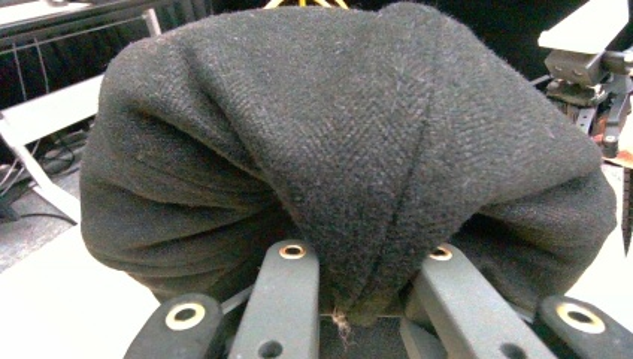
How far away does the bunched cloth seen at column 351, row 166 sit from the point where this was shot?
6.1 cm
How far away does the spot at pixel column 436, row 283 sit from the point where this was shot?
6.5 cm
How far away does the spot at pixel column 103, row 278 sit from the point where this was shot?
36.8 cm
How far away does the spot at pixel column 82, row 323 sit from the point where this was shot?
32.8 cm
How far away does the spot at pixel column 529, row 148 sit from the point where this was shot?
6.5 cm
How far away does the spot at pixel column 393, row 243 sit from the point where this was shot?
6.5 cm
